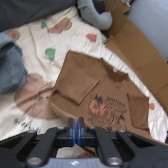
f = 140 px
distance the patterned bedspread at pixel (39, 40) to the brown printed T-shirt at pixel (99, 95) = 36.4 cm
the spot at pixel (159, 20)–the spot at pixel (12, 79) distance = 83.9 cm
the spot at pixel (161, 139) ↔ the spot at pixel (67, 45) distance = 74.9 cm
